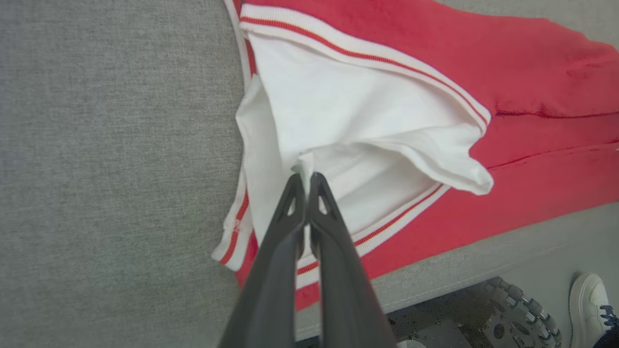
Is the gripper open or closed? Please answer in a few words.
Nearly closed.
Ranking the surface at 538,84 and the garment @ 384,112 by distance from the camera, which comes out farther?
surface at 538,84
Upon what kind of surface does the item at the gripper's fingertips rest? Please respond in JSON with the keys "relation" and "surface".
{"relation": "on", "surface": "grey fabric-like surface"}
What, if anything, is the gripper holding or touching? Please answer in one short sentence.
The gripper is pinching a fold of white fabric between its fingertips.
